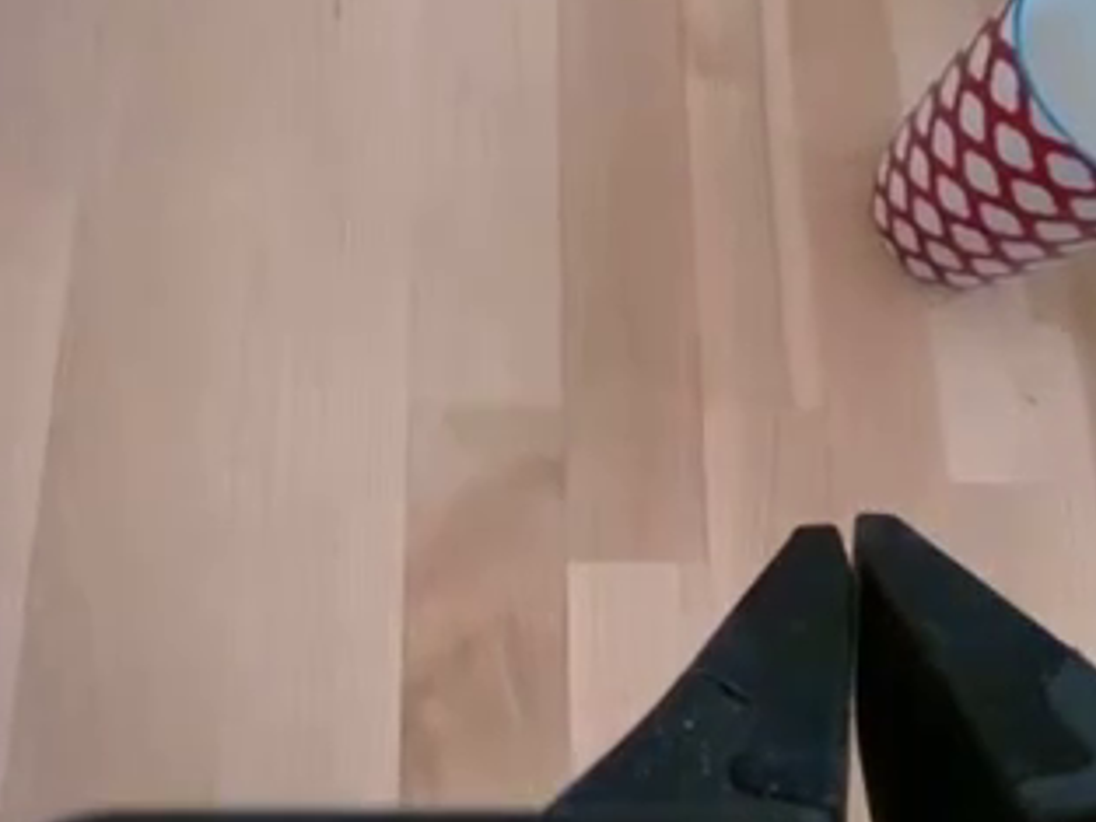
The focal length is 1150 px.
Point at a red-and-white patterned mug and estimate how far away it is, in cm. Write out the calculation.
Location: (1069, 141)
Edge pixels: (987, 25), (1095, 241)
Size in pixels = sqrt((1095 - 987)^2 + (241 - 25)^2) = 241 px
Actual size: about 7.6 cm
Depth = focal length * actual size / size in pixels = 1150 * 7.6 / 241 = 36.3 cm
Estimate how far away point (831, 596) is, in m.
0.087
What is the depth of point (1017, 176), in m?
0.352
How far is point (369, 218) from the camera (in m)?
0.348
